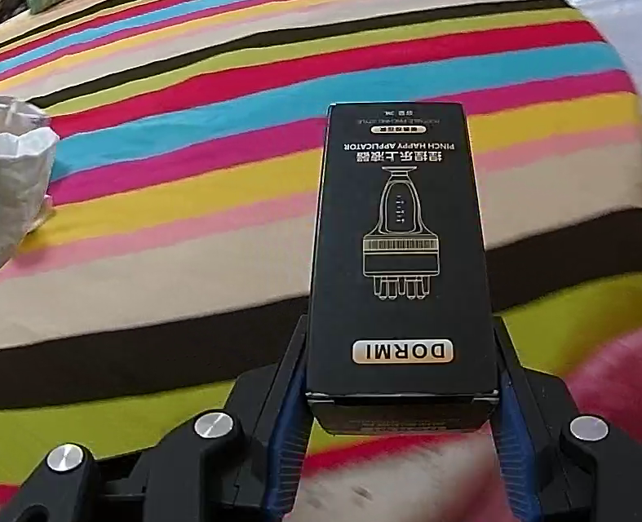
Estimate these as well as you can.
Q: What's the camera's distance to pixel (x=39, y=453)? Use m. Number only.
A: 0.208
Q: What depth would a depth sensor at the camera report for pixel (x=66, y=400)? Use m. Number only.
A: 0.229
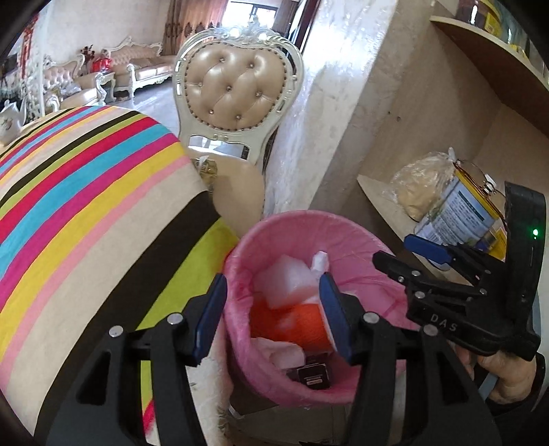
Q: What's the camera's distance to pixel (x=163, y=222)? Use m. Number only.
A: 0.221
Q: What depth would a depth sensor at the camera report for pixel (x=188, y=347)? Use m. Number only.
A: 0.064
